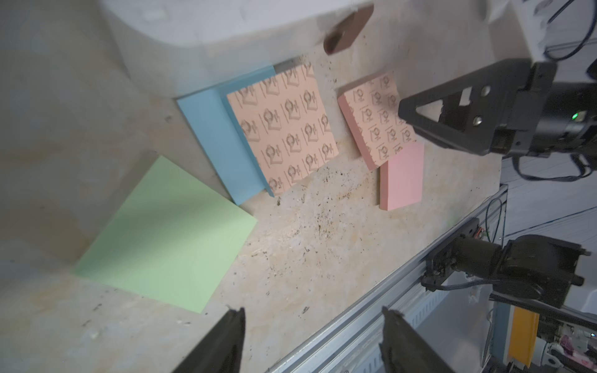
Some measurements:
<question>Depth order question: does the spot at (395,250) come after the spot at (416,117) going away from the camera? True or false?</question>
<answer>true</answer>
<question>What depth does the camera see the spot at (512,201) at?</question>
<answer>558 mm</answer>
<question>How far does the spot at (544,126) lie from the point of view of this shot?</question>
<answer>177 mm</answer>
<question>What's the depth of the spot at (233,347) in this frame?</question>
<answer>81 mm</answer>
<question>The spot at (337,145) is how far from the camera?</question>
<answer>216 mm</answer>
<question>How far is the spot at (325,254) from me, looking through this camera?</question>
<answer>228 mm</answer>
<question>Give me the direct distance from the spot at (337,145) to the spot at (544,126).</question>
<answer>174 mm</answer>
